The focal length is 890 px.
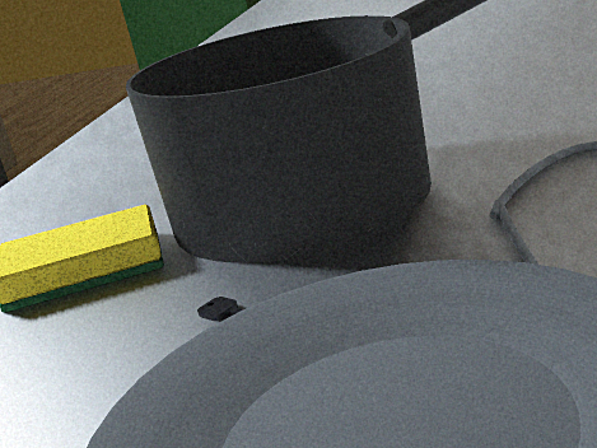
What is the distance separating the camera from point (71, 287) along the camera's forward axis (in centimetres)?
60.1

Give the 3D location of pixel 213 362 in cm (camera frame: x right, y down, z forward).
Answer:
(-4.3, 6.9, 45.2)

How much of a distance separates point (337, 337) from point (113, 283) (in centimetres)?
20.5

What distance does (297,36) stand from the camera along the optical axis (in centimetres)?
71.5

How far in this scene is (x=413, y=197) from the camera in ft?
1.988

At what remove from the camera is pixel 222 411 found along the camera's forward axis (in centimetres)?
42.0

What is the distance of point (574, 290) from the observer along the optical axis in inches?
17.00

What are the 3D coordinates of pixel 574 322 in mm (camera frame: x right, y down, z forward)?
(130, 47, 413)

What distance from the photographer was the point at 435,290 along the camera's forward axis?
18.50 inches

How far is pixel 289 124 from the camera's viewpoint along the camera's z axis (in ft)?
1.783

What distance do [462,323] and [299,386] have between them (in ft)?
0.287

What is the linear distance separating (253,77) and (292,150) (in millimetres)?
194

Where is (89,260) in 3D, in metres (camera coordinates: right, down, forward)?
(-0.137, 0.024, 0.598)

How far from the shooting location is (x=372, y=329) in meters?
0.460

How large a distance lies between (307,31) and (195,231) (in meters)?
0.207

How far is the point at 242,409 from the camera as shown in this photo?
42.2cm
